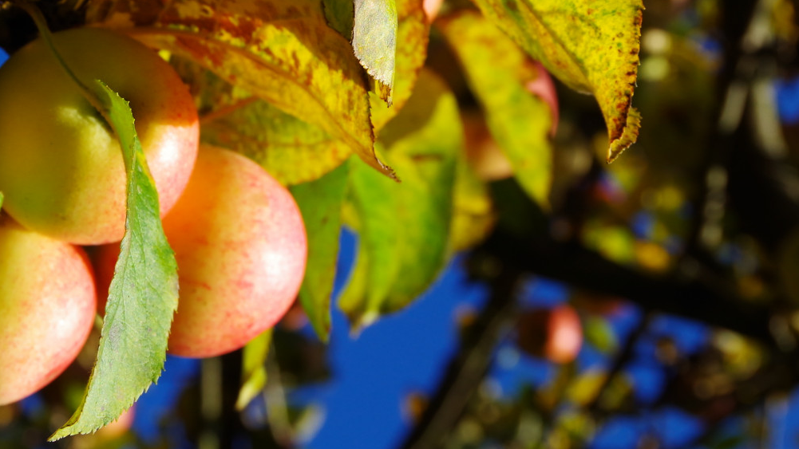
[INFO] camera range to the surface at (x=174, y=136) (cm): 31.5
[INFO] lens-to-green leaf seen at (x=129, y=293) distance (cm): 27.9
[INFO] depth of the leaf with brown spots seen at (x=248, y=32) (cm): 31.9
